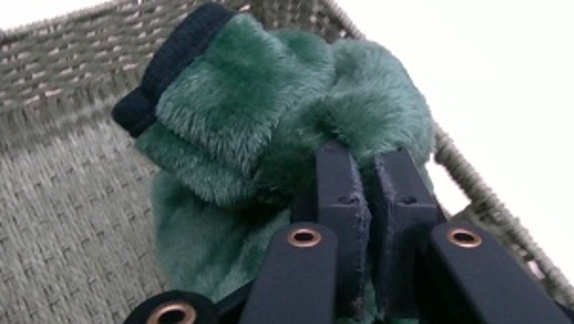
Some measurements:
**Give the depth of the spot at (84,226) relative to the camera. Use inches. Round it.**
Somewhere near 11 inches.

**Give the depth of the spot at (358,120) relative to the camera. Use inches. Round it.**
Somewhere near 4 inches.

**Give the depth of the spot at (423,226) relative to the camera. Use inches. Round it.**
Somewhere near 3 inches.

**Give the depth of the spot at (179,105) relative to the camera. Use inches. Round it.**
Somewhere near 5 inches.

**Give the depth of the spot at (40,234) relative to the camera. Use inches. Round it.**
Somewhere near 11 inches.

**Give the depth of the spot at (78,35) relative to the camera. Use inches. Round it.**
Somewhere near 11 inches.

